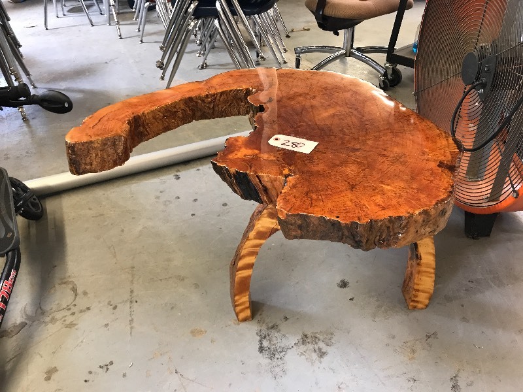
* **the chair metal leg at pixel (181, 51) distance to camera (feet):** 9
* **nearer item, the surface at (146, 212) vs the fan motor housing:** fan motor housing
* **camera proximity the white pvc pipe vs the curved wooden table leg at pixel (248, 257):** curved wooden table leg
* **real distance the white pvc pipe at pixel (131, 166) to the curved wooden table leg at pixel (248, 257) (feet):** 3
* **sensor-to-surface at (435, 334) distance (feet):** 6
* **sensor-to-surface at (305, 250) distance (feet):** 7
